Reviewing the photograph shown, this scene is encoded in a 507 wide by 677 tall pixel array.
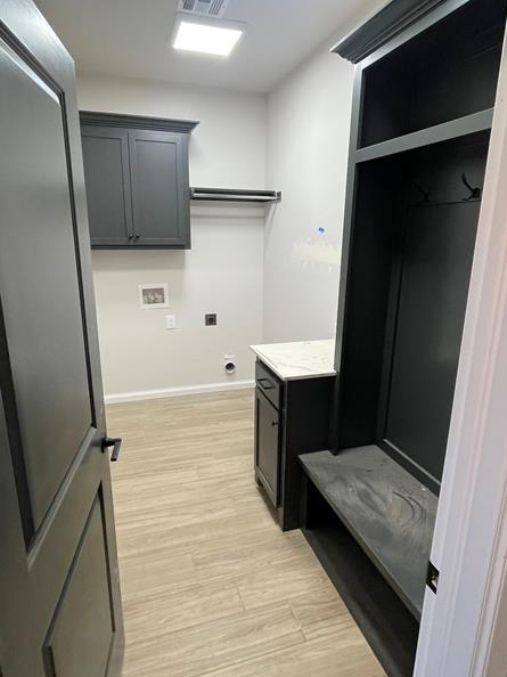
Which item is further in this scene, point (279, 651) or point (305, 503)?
point (305, 503)

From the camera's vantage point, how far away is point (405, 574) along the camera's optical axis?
136cm

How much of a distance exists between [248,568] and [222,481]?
734mm

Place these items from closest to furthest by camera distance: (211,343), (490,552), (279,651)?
(490,552), (279,651), (211,343)

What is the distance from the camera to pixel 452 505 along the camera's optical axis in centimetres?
77

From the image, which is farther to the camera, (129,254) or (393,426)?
(129,254)

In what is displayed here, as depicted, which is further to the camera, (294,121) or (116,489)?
(294,121)

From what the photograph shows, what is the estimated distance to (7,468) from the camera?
2.07ft

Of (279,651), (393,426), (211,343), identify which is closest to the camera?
(279,651)

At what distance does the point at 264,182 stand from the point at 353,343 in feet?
8.02

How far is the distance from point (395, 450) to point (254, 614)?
0.99m

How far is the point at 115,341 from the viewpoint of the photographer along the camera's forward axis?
148 inches

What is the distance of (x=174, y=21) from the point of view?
2.40 m

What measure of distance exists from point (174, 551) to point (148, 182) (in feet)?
9.07

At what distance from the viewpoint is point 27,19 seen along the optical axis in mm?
801

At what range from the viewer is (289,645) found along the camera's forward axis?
158 cm

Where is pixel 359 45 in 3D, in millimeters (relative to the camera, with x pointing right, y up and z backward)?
(436, 1205, -1589)

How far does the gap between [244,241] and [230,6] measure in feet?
6.34

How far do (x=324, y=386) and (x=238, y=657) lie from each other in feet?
3.90

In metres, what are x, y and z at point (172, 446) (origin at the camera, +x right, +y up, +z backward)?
(-0.64, -0.85, -3.09)

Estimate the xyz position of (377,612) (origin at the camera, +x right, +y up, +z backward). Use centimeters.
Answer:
(54, -119, -169)

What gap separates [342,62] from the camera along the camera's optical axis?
243 centimetres

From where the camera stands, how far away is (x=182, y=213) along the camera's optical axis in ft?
11.3
